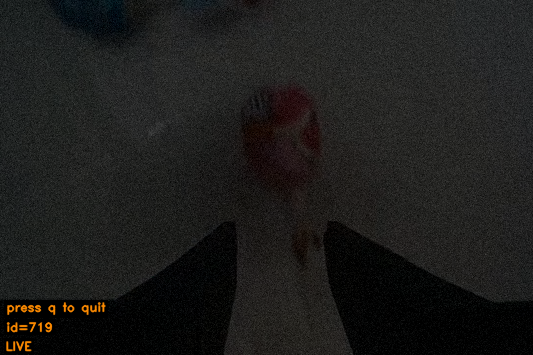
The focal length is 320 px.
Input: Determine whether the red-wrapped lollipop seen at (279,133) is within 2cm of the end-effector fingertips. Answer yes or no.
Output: no
